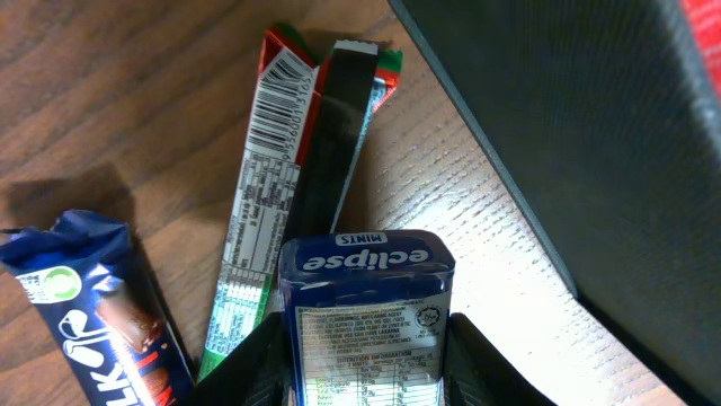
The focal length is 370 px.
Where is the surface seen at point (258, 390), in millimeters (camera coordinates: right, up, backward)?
(-21, -37, -72)

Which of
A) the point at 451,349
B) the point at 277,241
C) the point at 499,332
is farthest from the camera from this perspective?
the point at 499,332

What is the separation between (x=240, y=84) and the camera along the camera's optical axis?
0.356 ft

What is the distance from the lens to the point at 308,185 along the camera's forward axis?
10.1 cm

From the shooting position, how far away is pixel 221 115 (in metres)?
0.111

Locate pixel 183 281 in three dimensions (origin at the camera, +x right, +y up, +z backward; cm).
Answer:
(-6.4, -2.7, -12.8)

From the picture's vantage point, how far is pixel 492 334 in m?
0.146

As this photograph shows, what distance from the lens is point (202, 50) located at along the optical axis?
0.344 ft

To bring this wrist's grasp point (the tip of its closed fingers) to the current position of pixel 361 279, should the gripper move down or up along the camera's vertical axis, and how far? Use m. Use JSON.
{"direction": "up", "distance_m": 0.018}

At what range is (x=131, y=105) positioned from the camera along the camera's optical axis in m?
0.108

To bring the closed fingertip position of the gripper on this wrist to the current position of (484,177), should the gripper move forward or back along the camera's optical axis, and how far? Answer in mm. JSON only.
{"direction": "forward", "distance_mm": 29}

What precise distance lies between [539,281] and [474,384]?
8.3 centimetres

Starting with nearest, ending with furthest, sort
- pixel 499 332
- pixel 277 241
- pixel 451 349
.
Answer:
1. pixel 451 349
2. pixel 277 241
3. pixel 499 332

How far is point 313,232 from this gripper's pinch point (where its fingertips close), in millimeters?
31

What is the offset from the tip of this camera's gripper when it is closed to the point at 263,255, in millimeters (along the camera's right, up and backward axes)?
(-28, 19, -11)

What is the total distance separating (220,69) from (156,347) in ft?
0.306

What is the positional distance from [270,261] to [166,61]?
0.065 m

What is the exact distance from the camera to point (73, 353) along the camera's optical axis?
113 mm

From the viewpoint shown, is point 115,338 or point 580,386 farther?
point 580,386

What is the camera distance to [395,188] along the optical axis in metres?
0.123

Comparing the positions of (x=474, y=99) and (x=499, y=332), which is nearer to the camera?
(x=474, y=99)

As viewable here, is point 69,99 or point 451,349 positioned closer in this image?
point 451,349

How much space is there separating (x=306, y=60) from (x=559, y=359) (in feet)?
0.502

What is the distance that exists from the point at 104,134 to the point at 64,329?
0.061 m

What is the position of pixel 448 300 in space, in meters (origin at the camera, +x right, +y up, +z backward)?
(0.019, -0.022, -0.081)

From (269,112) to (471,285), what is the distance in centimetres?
9.5

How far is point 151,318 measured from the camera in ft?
0.396
